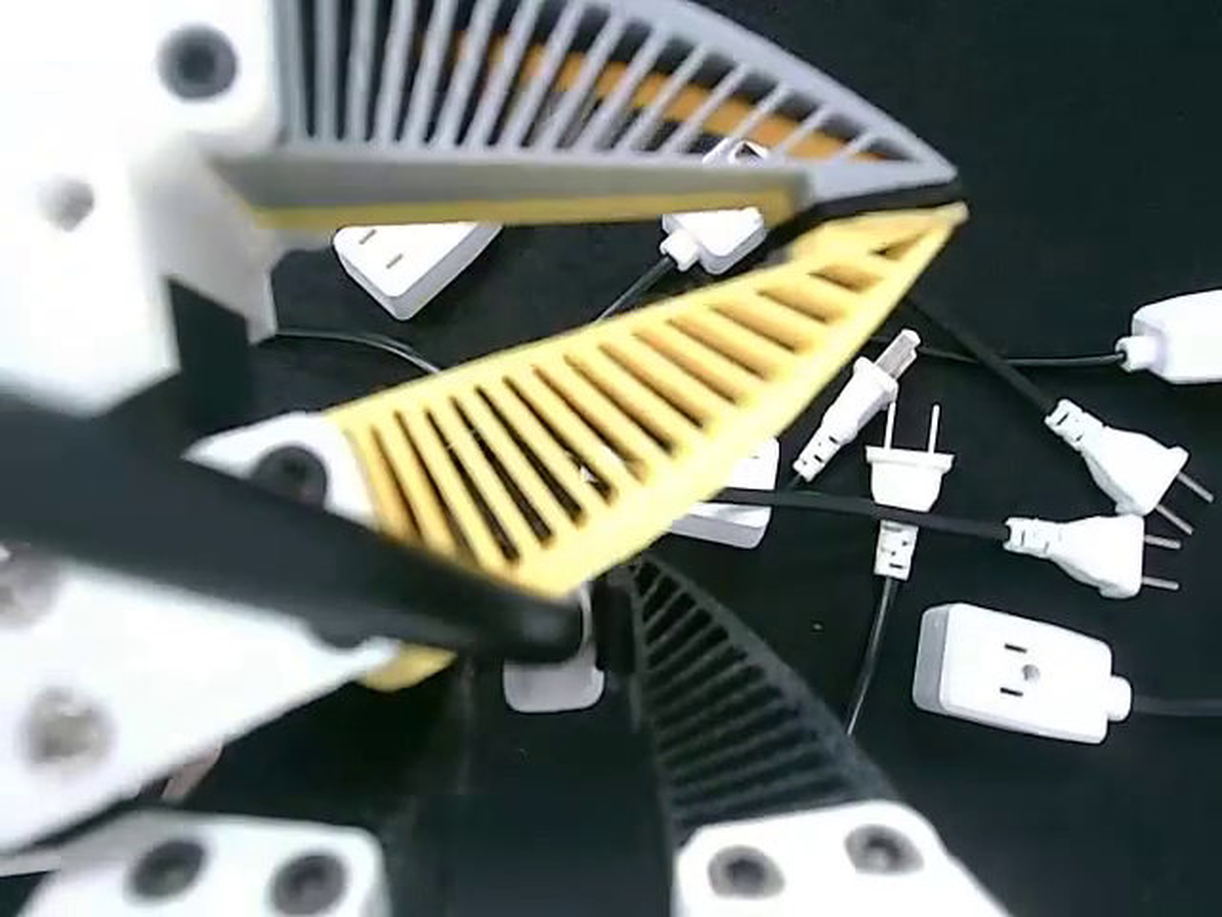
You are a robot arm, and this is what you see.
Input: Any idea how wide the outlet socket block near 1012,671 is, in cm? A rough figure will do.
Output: 3 centimeters.
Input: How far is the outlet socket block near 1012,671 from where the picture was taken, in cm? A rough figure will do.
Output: 24 centimeters.
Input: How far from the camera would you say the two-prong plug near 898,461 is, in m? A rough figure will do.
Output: 0.26 meters.
